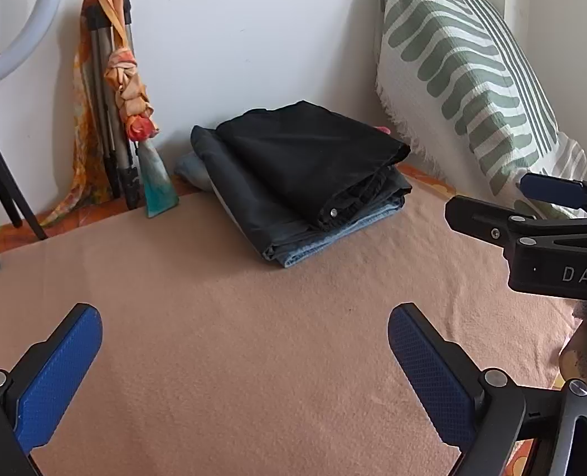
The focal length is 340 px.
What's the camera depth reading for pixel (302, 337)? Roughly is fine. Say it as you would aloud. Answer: twenty-nine centimetres
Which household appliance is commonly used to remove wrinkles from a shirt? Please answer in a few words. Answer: A clothes iron
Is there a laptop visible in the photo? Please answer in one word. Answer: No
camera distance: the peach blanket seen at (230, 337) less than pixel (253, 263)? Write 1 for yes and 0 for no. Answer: 1
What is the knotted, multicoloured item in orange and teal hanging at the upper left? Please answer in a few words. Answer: A knotted scarf or cloth
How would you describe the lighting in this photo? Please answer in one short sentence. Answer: The scene is lit by soft, fairly even light without harsh shadows.
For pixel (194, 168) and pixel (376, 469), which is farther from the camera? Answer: pixel (194, 168)
